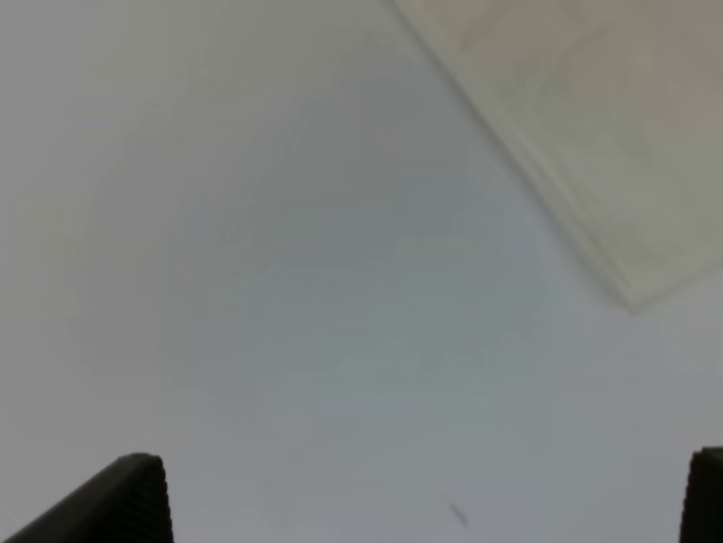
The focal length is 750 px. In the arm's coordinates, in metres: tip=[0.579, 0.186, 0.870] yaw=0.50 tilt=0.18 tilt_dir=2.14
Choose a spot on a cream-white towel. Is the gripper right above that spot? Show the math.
Cream-white towel: pixel (639, 110)
Going straight down, the gripper lands at: (414, 298)
Offset right in the image: about 0.072 m
Offset up in the image: about 0.062 m
Image right, in the arm's axes = (cos(yaw), sin(yaw)) = (cos(0.50), sin(0.50)) = (0.878, 0.479)
Image up, in the arm's axes = (-sin(yaw), cos(yaw)) = (-0.479, 0.878)
Move = offset right * image right + offset up * image up = 0.072 * (0.878, 0.479) + 0.062 * (-0.479, 0.878) = (0.034, 0.089) m
Goal = tip + move = (0.579, 0.186) + (0.034, 0.089) = (0.613, 0.275) m
Distance to move = sqrt(0.034^2 + 0.089^2) = 0.095 m
Lined up (within 0.02 m)? 0.095 >= 0.02, so no
